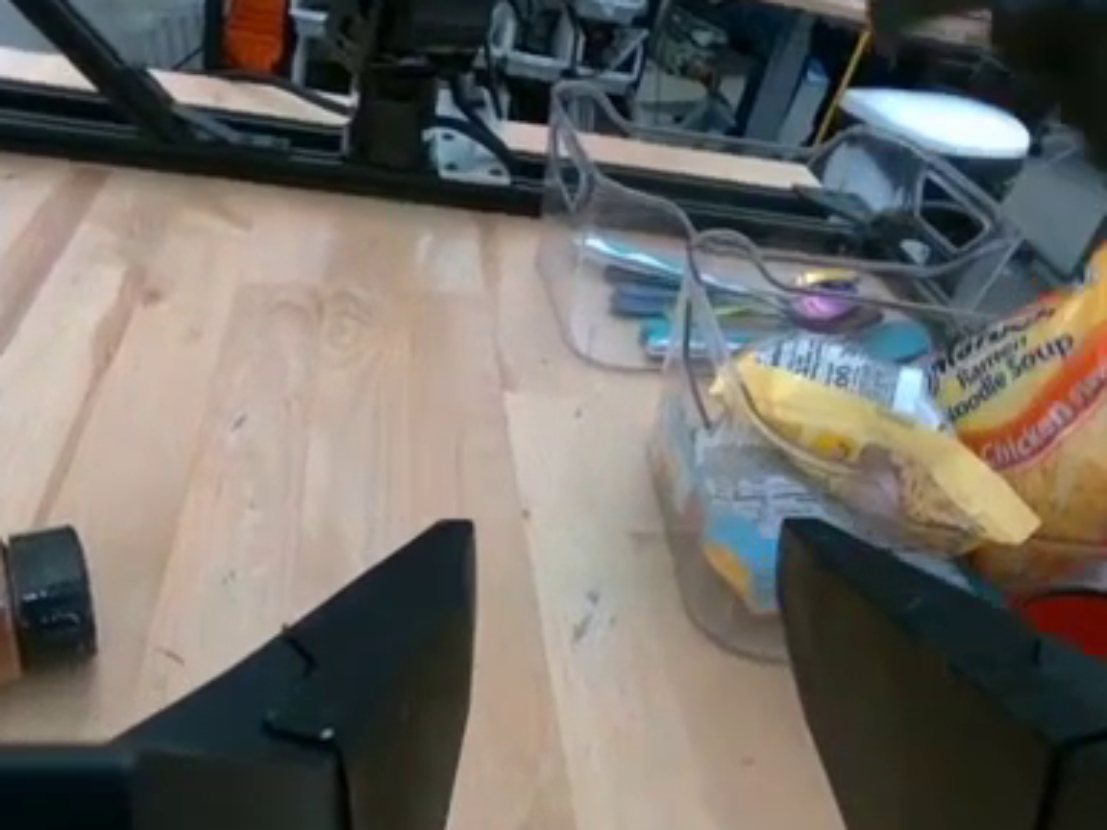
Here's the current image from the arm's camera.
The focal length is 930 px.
How long does the black lid seen at column 47, row 566 measure from end to end (mm)?
41 millimeters.

The black lid seen at column 47, row 566 — depth (mm)?
285 millimeters.

